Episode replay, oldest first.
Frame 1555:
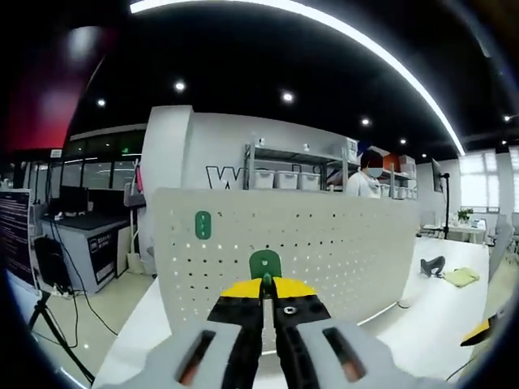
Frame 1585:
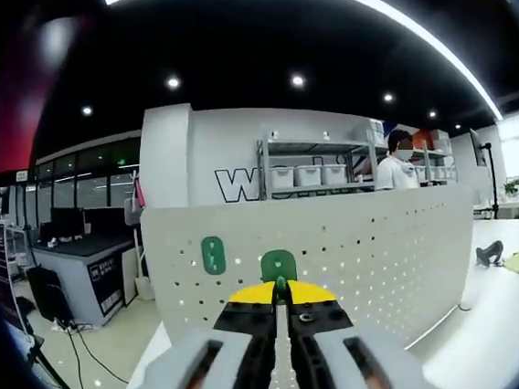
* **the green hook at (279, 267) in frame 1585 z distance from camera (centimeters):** 13.2
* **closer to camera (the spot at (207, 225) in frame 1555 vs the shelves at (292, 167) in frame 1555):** spot at (207, 225) in frame 1555
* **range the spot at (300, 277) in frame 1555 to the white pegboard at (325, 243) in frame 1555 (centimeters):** 7.8
